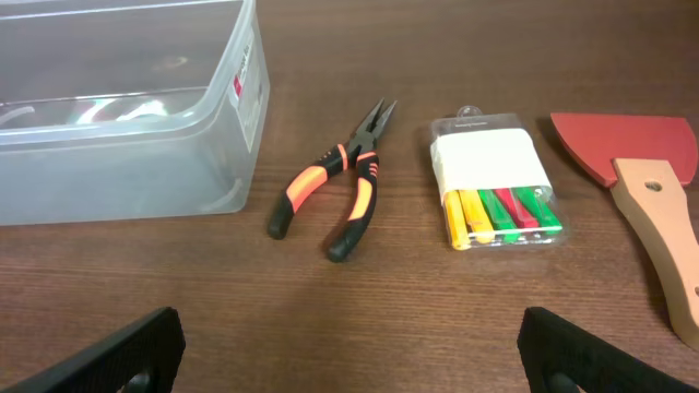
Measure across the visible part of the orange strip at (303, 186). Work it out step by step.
True size: about 3.5 cm
Endpoints: (290, 200), (322, 167)
Apparent size = sqrt((322 - 290)^2 + (200 - 167)^2) = 46 px
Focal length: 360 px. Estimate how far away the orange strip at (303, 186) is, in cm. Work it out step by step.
Depth = focal length * true size / apparent size = 360 * 3.5 / 46 = 27.4 cm
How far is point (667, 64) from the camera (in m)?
0.34
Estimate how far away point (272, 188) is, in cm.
27.7
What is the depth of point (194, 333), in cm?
21.0
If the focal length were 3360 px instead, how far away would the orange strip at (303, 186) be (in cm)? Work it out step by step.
Depth = focal length * true size / apparent size = 3360 * 3.5 / 46 = 255.7 cm
